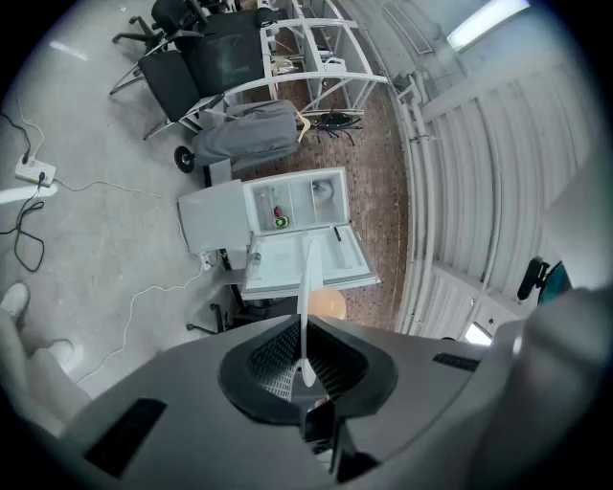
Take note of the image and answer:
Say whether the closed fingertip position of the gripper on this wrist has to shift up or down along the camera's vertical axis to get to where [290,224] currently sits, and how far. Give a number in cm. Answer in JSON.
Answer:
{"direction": "up", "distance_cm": 23.5}

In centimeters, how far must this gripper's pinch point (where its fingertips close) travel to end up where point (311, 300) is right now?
1.6

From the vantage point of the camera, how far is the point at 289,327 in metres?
0.085

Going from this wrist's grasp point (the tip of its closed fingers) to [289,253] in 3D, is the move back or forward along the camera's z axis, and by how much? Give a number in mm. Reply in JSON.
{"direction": "forward", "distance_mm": 828}

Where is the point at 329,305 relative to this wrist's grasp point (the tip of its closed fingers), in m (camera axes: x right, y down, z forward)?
(0.014, 0.005, 0.017)

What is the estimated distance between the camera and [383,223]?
166.7 centimetres

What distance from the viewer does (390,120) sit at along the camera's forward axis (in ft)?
4.357

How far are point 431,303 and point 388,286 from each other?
0.660 meters

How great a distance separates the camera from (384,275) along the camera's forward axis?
186.0 cm

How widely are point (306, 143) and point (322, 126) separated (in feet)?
0.640

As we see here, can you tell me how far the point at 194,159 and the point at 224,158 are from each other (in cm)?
55.3

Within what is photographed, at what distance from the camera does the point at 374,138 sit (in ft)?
4.609

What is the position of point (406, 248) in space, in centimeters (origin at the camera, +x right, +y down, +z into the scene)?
(140.6, 6.9, 175.6)

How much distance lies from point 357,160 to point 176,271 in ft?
6.965

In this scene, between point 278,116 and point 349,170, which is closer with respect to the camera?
point 278,116

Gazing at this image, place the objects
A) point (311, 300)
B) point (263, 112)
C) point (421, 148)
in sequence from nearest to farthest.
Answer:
point (311, 300)
point (263, 112)
point (421, 148)

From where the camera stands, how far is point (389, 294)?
1950mm

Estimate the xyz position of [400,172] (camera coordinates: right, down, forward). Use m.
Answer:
(1.199, -0.885, 1.504)

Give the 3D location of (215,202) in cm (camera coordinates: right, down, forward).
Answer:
(-69.0, -31.9, 99.7)

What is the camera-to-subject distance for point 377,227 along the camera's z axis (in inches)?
66.13

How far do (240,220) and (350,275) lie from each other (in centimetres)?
86.0

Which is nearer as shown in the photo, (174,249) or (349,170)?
(174,249)

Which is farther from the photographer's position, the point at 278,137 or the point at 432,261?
the point at 432,261

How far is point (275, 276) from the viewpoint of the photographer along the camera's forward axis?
0.825 m

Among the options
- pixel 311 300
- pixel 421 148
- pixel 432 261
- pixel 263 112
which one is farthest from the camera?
pixel 432 261

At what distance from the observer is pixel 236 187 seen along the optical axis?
3.211 feet

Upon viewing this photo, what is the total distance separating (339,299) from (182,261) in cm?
143.1
